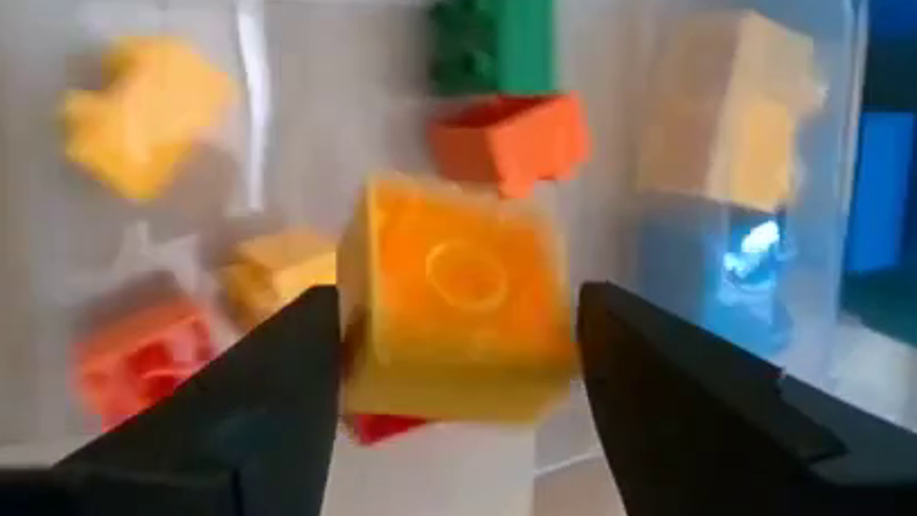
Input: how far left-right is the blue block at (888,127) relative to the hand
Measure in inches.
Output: Roughly 7.5 in to the right for the blue block at (888,127).
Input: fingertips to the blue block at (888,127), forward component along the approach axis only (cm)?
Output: 18.9 cm.
